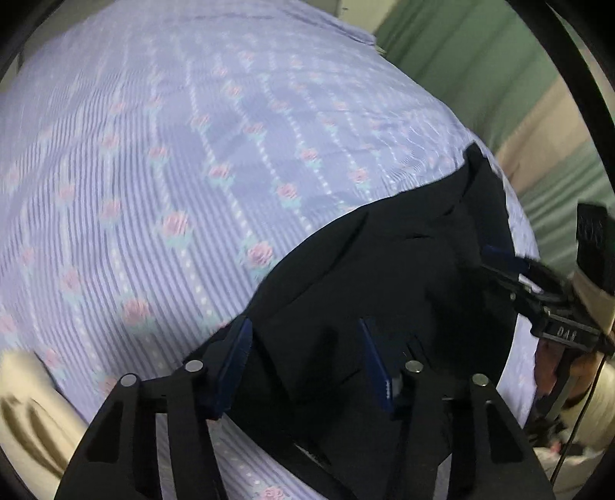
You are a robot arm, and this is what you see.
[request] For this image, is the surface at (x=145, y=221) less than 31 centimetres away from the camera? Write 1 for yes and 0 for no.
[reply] 1
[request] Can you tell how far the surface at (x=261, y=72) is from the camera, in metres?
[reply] Approximately 0.285 metres
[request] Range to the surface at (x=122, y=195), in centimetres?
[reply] Approximately 15.2 centimetres
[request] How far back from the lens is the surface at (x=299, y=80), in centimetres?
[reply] Approximately 30.8 centimetres
